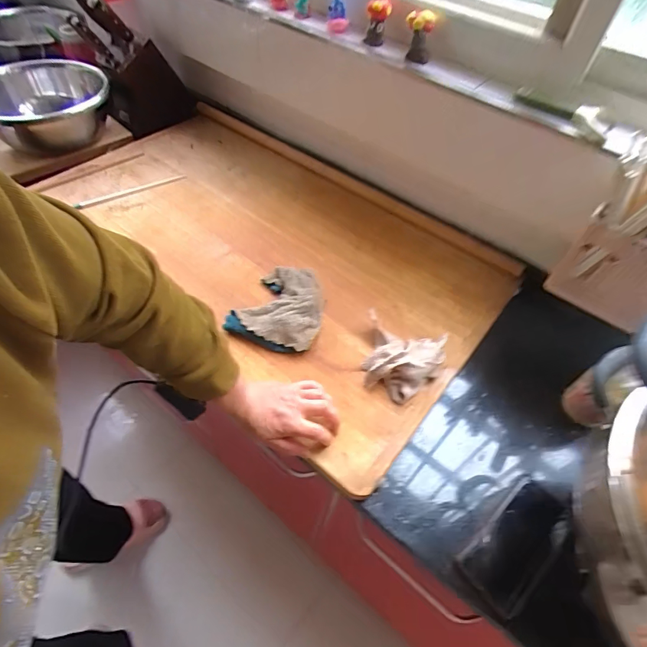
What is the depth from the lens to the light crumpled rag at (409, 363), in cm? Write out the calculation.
Edge pixels: (369, 313), (447, 339)
True span parallel to the image plane ≈ 12.4 cm
Span in pixels = √((447 - 369)² + (339 - 313)²) = 82 px
Focal length ≈ 410 px
Depth = focal length × true span / span in pixels = 410 × 12.4 / 82 = 62.0 cm
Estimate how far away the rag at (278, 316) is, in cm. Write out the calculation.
Edge pixels: (225, 317), (321, 317)
True span parallel to the image plane ≈ 15.9 cm
Span in pixels = 321 - 225 = 96 px
Depth = focal length × true span / span in pixels = 410 × 15.9 / 96 = 67.9 cm
